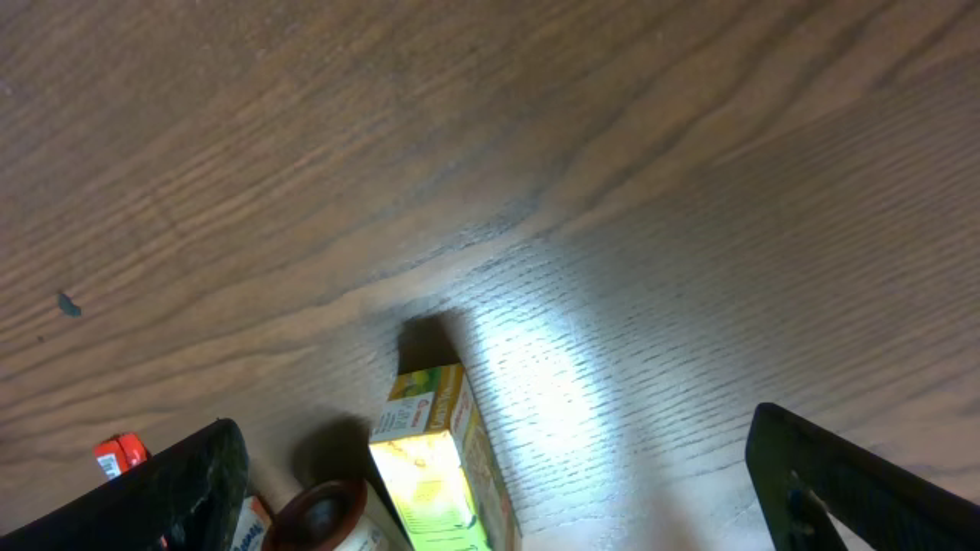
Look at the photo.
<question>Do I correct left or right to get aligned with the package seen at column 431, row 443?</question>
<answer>left</answer>
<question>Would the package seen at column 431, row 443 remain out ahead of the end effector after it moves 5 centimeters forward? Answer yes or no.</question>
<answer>Yes.</answer>
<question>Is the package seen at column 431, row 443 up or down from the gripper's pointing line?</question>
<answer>Down.</answer>
